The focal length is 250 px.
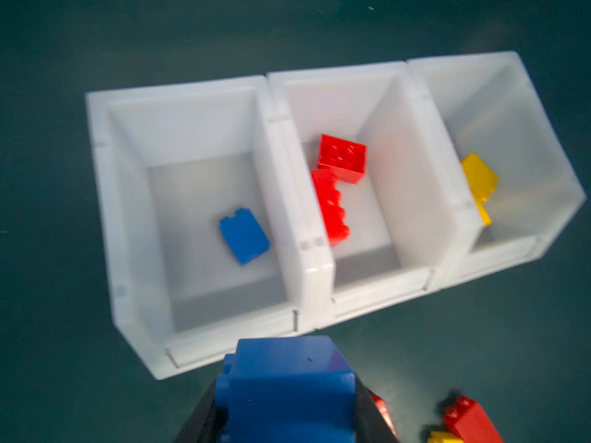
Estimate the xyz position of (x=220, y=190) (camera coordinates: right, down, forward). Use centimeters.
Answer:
(-7.3, -2.7, 23.6)

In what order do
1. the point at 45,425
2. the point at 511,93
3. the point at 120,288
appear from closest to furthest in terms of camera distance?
the point at 120,288 → the point at 45,425 → the point at 511,93

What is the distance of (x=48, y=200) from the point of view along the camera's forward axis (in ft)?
0.676

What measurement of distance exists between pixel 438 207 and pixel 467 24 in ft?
1.043

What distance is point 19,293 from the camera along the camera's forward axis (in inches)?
7.27

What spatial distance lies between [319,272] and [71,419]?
0.701ft

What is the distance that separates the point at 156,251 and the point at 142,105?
104 mm

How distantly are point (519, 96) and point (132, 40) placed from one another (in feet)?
1.252

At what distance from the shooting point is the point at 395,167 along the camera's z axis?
23.4 cm

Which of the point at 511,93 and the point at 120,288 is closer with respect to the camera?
the point at 120,288

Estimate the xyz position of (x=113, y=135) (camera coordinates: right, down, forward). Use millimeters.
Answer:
(-121, -53, 161)

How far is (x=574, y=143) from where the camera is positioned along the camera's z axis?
34.6 cm

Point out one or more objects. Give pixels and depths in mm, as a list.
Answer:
- white plastic bin [200, 347]: 166 mm
- chunky blue plastic brick [286, 383]: 71 mm

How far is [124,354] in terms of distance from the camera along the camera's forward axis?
18.8 cm

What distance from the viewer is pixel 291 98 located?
0.663 ft

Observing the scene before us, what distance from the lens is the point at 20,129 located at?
216mm

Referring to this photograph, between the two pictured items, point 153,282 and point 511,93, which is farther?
point 511,93

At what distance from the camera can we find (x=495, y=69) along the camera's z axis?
0.825ft
